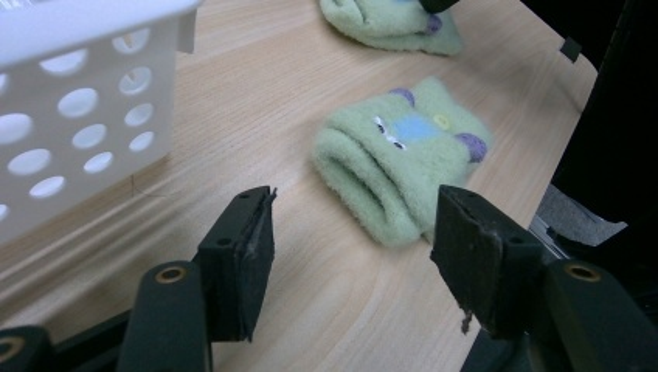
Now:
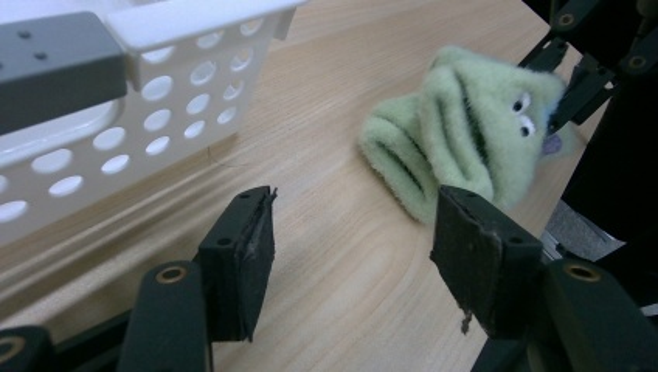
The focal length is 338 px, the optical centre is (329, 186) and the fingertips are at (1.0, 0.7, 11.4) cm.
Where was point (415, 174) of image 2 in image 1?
[374, 191]
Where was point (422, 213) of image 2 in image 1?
[383, 235]
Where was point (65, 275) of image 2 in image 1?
out of view
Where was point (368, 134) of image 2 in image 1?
[319, 148]
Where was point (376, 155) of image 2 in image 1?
[330, 172]
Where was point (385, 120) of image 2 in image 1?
[338, 131]
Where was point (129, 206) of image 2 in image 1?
[33, 253]
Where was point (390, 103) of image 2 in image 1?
[343, 111]
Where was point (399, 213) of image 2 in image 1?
[359, 235]
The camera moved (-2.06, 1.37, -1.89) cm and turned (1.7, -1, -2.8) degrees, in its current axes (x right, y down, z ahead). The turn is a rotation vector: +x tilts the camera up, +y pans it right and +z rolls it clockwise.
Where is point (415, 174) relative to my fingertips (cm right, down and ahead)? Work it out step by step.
Same point in image 1: (374, 191)
Lens distortion: small
Corrected for the turn = (374, 191) rotated by (-1.7, 1, 2.8) degrees = (380, 203)
Shift in x = 380 − 415 = -35 px
Pixels from centre = 380 − 329 = 51 px
Depth = (focal length × move right − pixels from centre × move ahead) / shift = (338 × (-2.06) − 51 × (-1.89)) / (-35) = (-696.28 − (-96.39)) / (-35) = -599.89 / (-35) = 17.1 cm
Right of the camera = (x − centre x) × depth / focal length = (415 − 329) × 17.1 / 338 = 4.4 cm
Down from the camera = (y − centre y) × depth / focal length = (174 − 186) × 17.1 / 338 = -0.6 cm
Offset = (right, down, depth) − fingertips = (4.4, -0.6, 17.1) − (1.0, 0.7, 11.4) = (3.4, -1.3, 5.7) cm
Between the fingers? no
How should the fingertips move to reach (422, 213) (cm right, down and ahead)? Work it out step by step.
Same point in image 1: (383, 235)
Lens distortion: small
Corrected for the turn = (383, 235) rotated by (-1.7, 1, 2.8) degrees = (387, 248)
Shift in x = 387 − 422 = -35 px
Pixels from centre = 387 − 329 = 58 px
Depth = (focal length × move right − pixels from centre × move ahead) / shift = (338 × (-2.06) − 58 × (-1.89)) / (-35) = (-696.28 − (-109.62)) / (-35) = -586.66 / (-35) = 16.8 cm
Right of the camera = (x − centre x) × depth / focal length = (422 − 329) × 16.8 / 338 = 4.6 cm
Down from the camera = (y − centre y) × depth / focal length = (213 − 186) × 16.8 / 338 = 1.3 cm
Offset = (right, down, depth) − fingertips = (4.6, 1.3, 16.8) − (1.0, 0.7, 11.4) = (3.6, 0.6, 5.4) cm
Between the fingers? no
